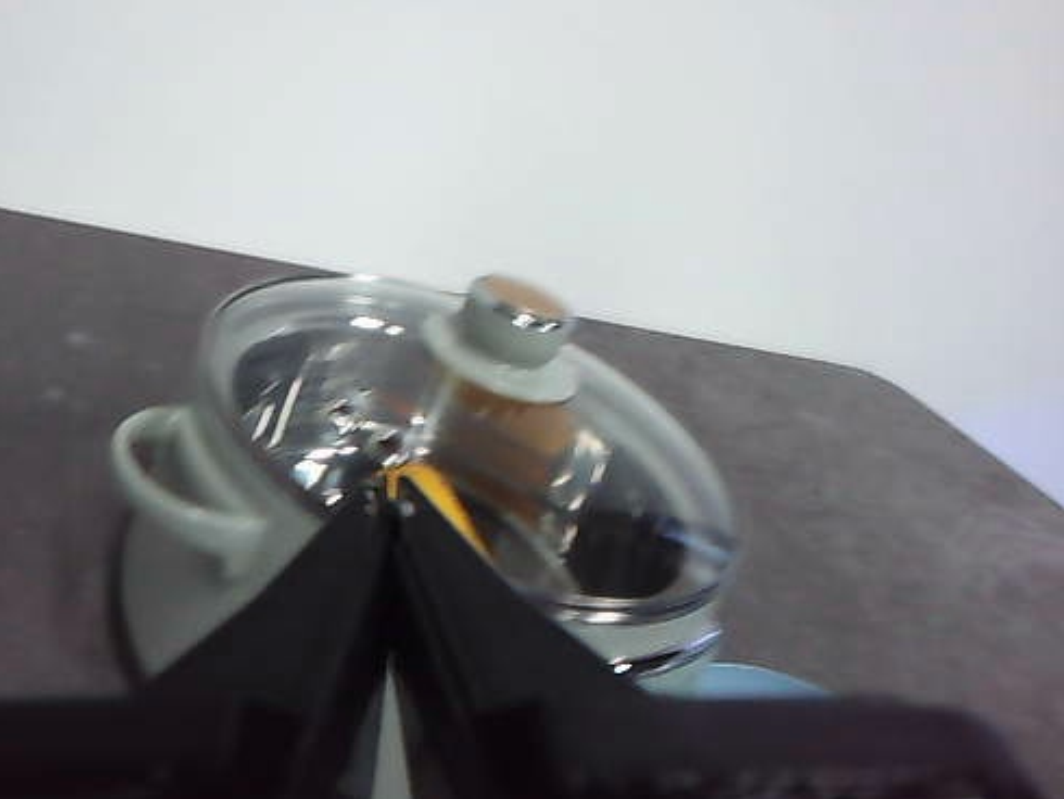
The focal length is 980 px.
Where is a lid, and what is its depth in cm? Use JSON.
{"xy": [339, 378], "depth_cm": 49.4}
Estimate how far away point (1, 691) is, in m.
0.386
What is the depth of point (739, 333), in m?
1.108
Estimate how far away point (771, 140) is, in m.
0.985
